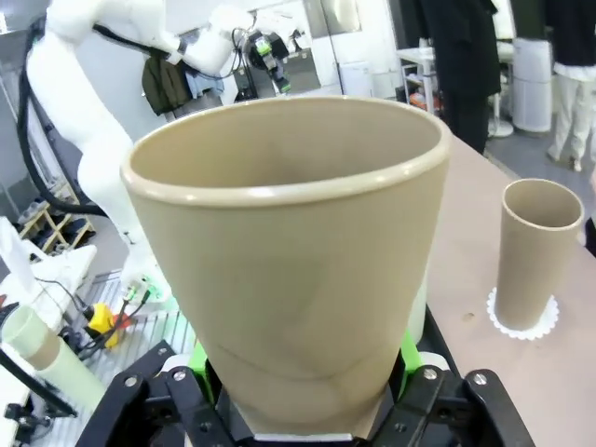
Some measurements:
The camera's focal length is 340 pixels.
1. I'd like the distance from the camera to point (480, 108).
186.4 centimetres
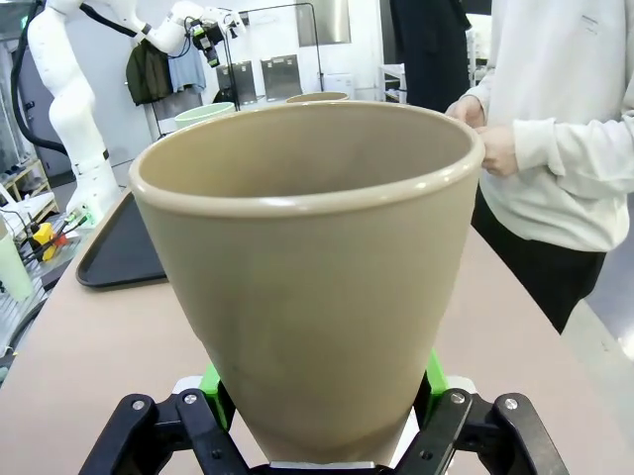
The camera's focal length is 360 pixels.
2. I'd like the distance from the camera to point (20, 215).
91.4 centimetres
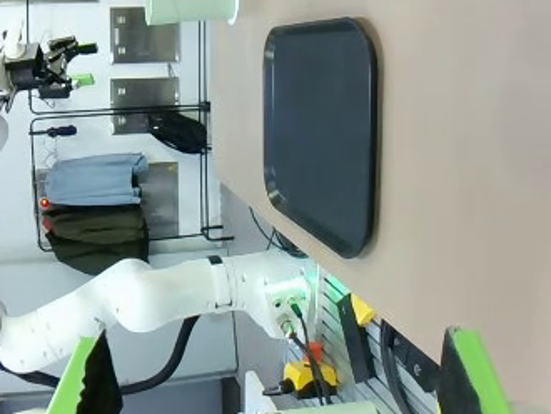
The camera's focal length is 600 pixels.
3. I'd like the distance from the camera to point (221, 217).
485.4 centimetres
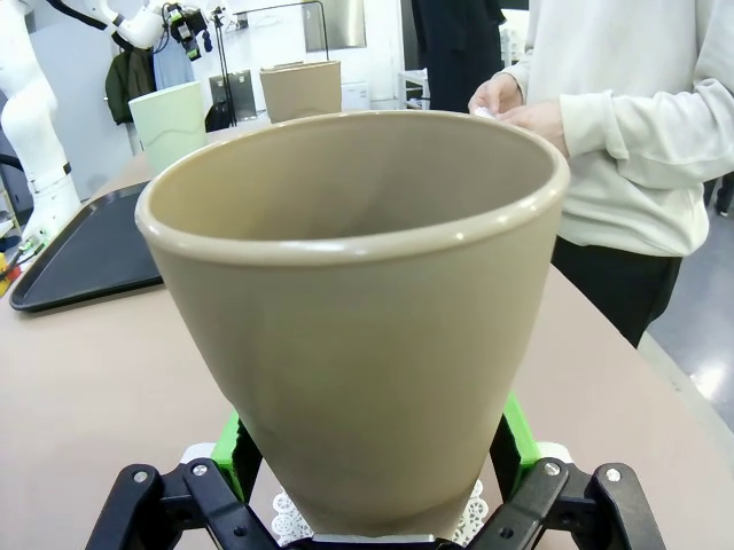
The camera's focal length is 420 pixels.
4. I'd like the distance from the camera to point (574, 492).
8.1 centimetres
